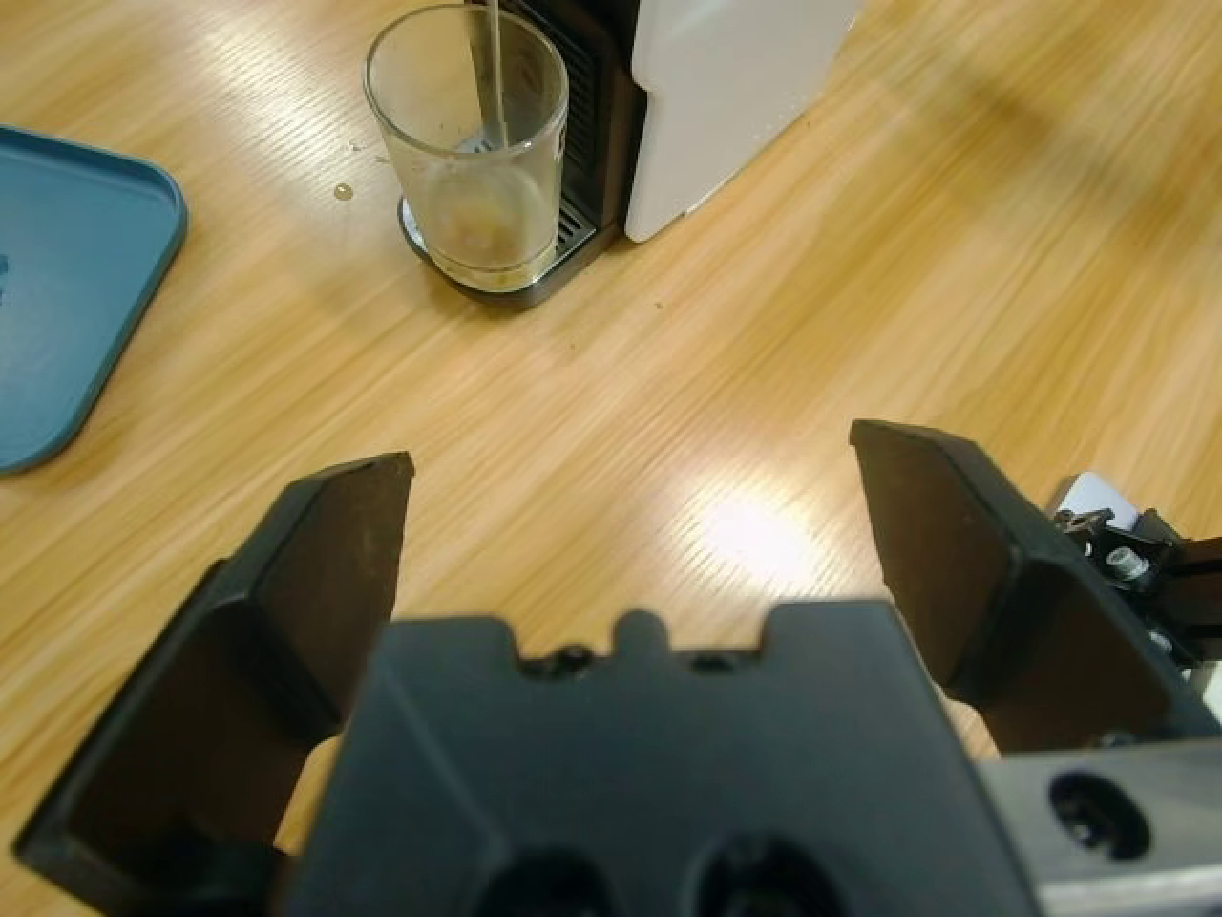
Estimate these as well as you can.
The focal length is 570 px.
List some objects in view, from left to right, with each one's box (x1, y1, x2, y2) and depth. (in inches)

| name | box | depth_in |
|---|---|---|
| blue tray | [0, 126, 187, 472] | 10.9 |
| clear glass cup | [365, 4, 569, 292] | 10.7 |
| black and white coffee machine | [464, 0, 859, 308] | 9.2 |

